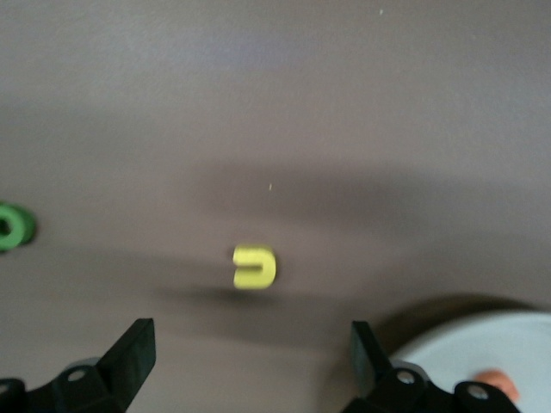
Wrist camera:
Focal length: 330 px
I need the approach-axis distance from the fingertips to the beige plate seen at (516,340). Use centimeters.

About 3.9 cm

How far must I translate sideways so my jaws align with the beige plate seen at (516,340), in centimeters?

16.2 cm right

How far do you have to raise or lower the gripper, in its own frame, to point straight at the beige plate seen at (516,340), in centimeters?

2.9 cm down

